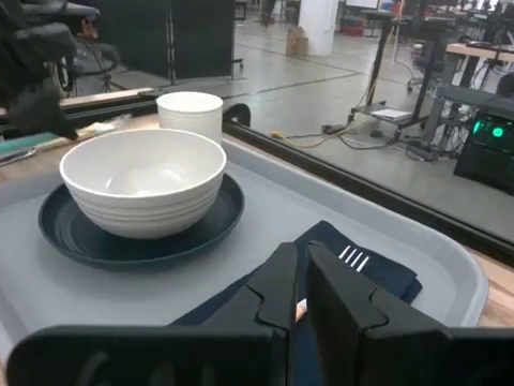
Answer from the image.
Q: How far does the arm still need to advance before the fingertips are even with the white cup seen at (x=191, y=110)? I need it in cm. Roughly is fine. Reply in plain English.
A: The along-axis distance from the fingertips to the white cup seen at (x=191, y=110) works out to 35 cm.
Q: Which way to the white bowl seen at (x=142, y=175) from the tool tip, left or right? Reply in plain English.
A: The side of the gripper that the white bowl seen at (x=142, y=175) is on is the left.
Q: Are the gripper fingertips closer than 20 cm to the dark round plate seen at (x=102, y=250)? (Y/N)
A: N
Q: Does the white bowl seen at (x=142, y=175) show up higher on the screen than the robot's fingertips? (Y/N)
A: Y.
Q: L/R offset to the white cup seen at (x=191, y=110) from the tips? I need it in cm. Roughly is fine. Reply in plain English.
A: The left-right offset of the white cup seen at (x=191, y=110) with respect to the end effector is 11 cm to the left.
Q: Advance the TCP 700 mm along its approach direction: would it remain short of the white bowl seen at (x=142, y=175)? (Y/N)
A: N
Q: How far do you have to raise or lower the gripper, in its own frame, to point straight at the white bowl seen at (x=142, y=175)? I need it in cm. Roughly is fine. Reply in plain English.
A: The up/down offset of the white bowl seen at (x=142, y=175) from the tool axis, in gripper coordinates, is 6 cm down.
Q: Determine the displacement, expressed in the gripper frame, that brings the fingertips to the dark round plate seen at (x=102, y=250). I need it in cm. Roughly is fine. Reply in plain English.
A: In the end effector's own frame, reaching the dark round plate seen at (x=102, y=250) takes a move of 16 cm to the left, 10 cm down and 18 cm forward.
